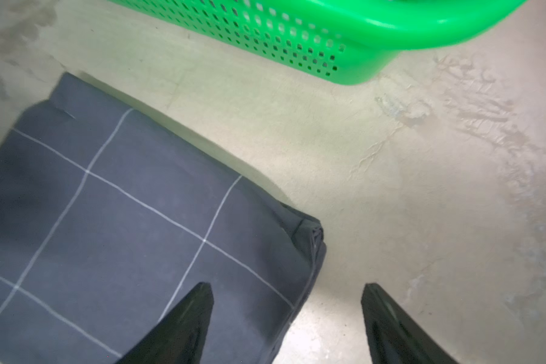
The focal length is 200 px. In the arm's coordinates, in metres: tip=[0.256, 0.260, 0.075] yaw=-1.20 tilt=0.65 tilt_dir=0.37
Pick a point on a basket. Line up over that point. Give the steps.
Basket: at (332, 25)
Where the gripper would land: (288, 272)
Error right in the picture ≈ 0.016 m
Error up in the picture ≈ 0.103 m
Picture right, in the arm's axes = (cos(yaw), sin(yaw)) = (cos(-1.20), sin(-1.20)) = (0.362, -0.932)
Picture up, in the arm's axes = (-sin(yaw), cos(yaw)) = (0.932, 0.362)
Move = error right × picture right + error up × picture up = 0.016 × (0.362, -0.932) + 0.103 × (0.932, 0.362) = (0.102, 0.022) m
New position = tip + move = (0.256, 0.260) + (0.102, 0.022) = (0.358, 0.282) m
Distance to move = √(0.102² + 0.022²) = 0.104 m
Lined up already (within 0.02 m)? 0.104 ≥ 0.02, so no
